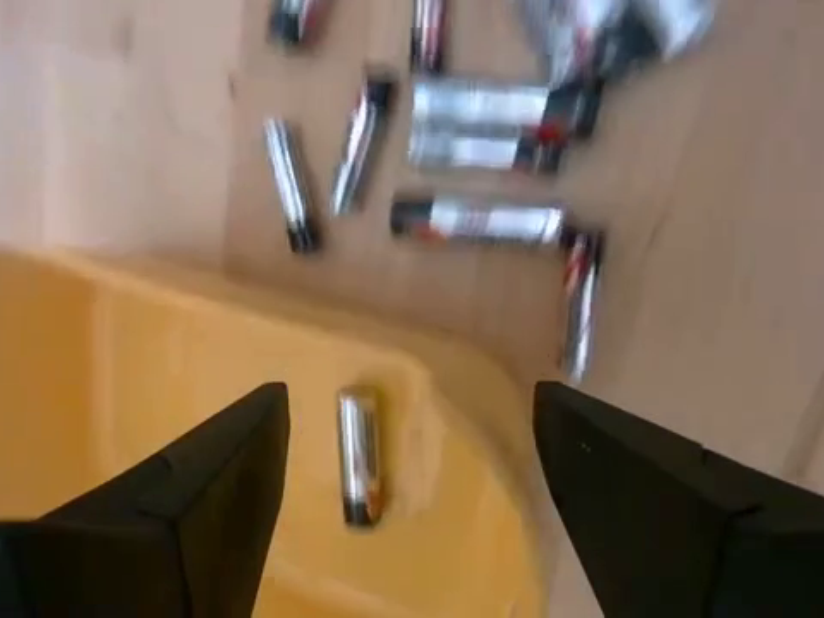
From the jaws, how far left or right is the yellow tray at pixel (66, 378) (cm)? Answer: Left 13.8 centimetres
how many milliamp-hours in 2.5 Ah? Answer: 2500 mAh
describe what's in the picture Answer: A blurry view of black gripper fingers over a yellow container with one battery inside, with more batteries scattered on a wooden-looking surface beside it.
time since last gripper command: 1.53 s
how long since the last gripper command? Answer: It has been 1.53 s since the last gripper command.
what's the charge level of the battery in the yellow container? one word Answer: Unknown
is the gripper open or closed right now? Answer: The gripper is open.
